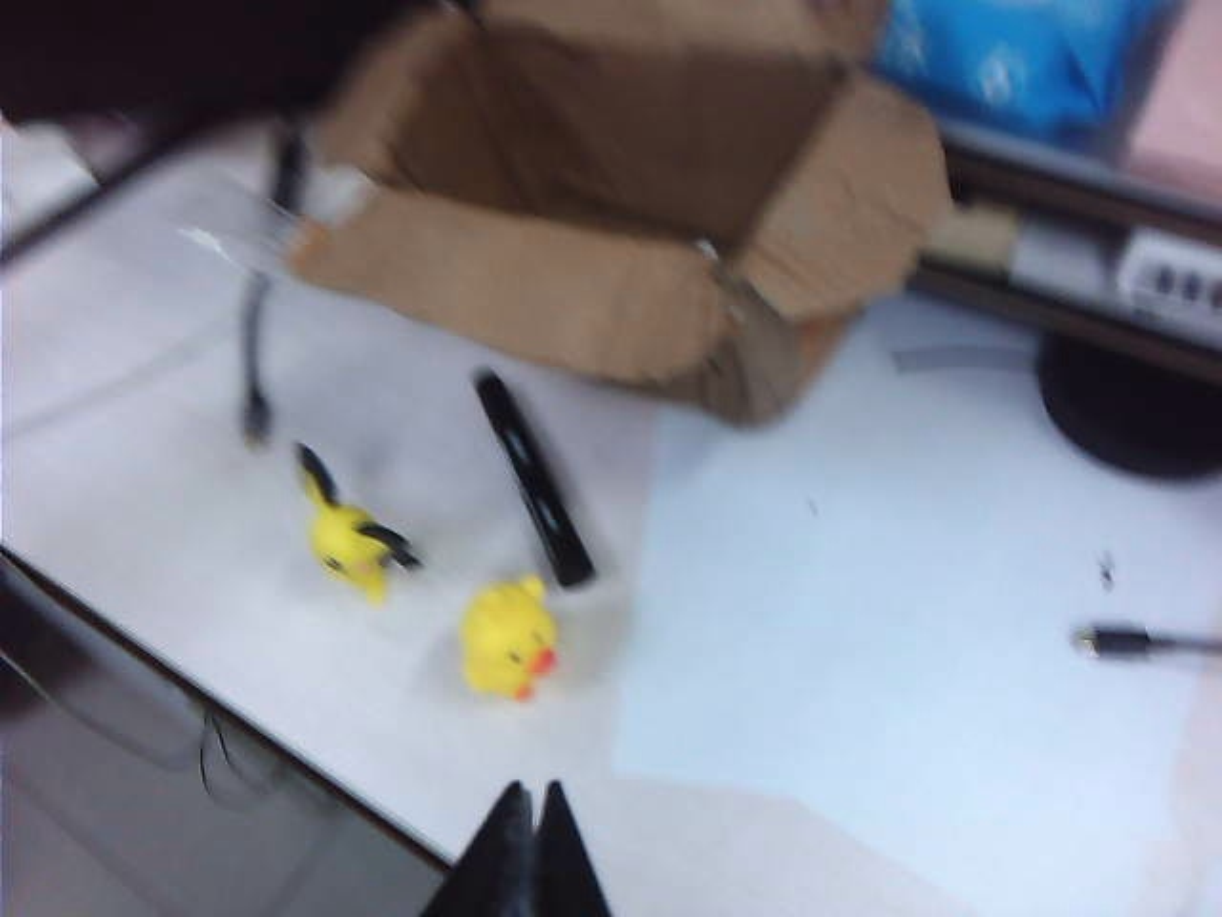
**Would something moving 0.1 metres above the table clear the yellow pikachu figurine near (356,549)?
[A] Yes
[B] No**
[A] Yes

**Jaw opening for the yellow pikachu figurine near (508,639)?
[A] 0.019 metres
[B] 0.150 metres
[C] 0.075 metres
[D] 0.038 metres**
[D] 0.038 metres

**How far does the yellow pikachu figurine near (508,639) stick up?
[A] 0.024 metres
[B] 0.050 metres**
[B] 0.050 metres

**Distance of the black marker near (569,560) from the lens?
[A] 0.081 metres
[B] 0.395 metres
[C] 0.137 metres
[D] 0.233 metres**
[B] 0.395 metres

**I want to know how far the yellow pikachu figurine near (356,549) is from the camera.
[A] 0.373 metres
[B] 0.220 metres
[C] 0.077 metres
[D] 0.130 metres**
[A] 0.373 metres

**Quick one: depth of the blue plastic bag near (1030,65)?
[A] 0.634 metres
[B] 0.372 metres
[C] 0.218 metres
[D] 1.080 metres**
[B] 0.372 metres

